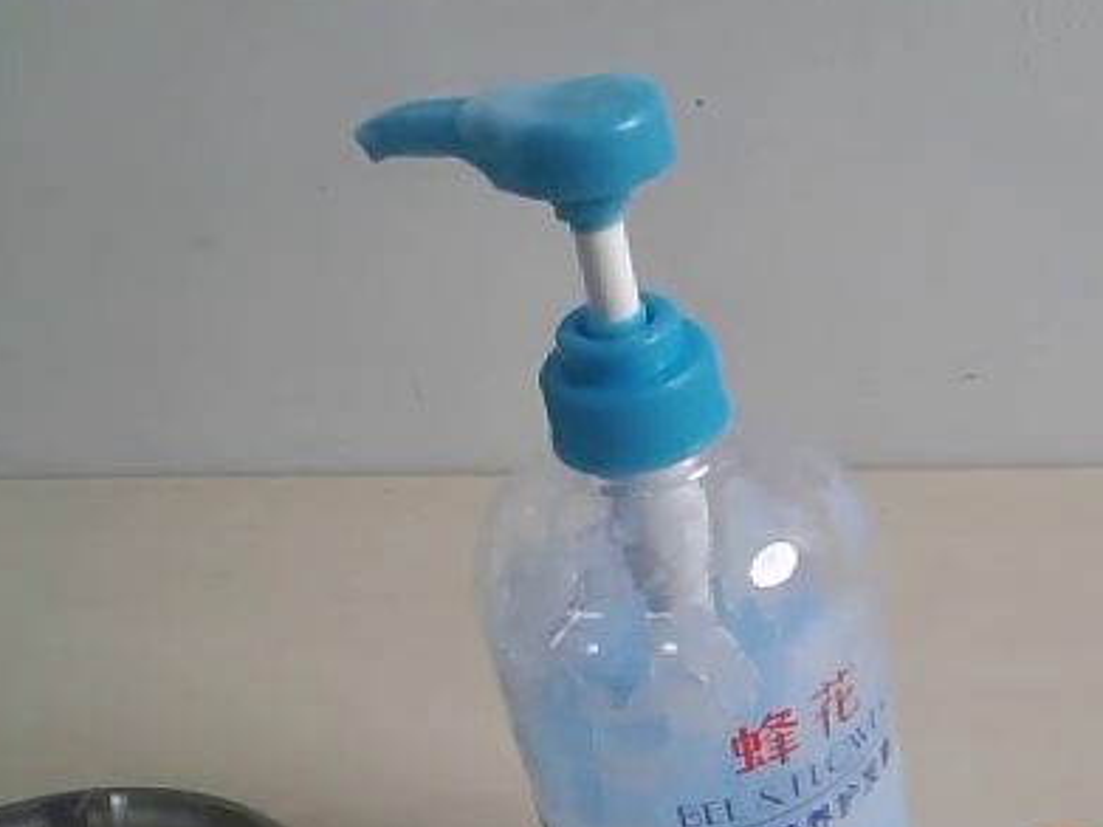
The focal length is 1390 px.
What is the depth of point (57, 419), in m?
0.705
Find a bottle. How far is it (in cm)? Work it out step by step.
Position in the image: (701, 644)
Edge pixels: (491, 658), (873, 559)
Size in pixels = sqrt((873 - 491)^2 + (658 - 559)^2) = 395 px
Physical size ≈ 8.2 cm
Distance = focal length * physical size / size in pixels = 1390 * 8.2 / 395 = 28.9 cm
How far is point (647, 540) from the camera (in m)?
0.268
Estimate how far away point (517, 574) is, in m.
0.278
